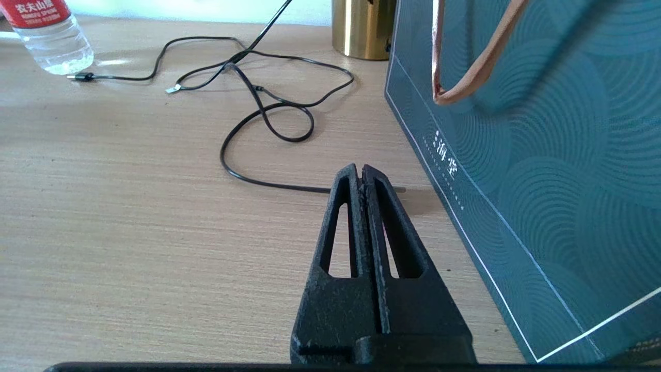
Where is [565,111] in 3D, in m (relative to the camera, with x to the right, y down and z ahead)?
(0.110, -0.037, 0.157)

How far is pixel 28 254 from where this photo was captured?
0.262 meters

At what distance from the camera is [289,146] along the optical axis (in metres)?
0.349

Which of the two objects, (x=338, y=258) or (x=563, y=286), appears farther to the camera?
(x=338, y=258)

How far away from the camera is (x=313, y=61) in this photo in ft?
1.527

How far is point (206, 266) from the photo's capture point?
25.5 cm

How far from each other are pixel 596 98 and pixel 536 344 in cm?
14.8

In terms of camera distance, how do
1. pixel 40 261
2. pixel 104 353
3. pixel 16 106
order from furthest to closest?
pixel 16 106, pixel 40 261, pixel 104 353

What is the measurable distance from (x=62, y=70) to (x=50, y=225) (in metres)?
0.270

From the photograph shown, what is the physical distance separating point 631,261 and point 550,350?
0.084 metres

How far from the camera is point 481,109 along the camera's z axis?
0.221 m

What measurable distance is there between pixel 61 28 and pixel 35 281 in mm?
334

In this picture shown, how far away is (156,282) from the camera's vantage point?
0.806 feet

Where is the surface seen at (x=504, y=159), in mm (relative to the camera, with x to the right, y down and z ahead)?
(106, -18, 207)

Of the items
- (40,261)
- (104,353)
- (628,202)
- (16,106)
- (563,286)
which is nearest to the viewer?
(628,202)

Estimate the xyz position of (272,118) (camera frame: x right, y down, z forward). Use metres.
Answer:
(-0.070, -0.081, 0.383)

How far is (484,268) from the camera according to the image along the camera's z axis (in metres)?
0.249

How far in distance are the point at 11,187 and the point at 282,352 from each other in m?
0.308

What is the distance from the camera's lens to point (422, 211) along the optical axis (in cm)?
29.7

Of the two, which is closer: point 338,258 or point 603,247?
point 603,247

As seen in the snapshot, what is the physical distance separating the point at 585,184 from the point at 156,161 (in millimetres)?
347

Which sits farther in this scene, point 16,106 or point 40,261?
point 16,106

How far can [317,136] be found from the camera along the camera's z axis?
14.21 inches
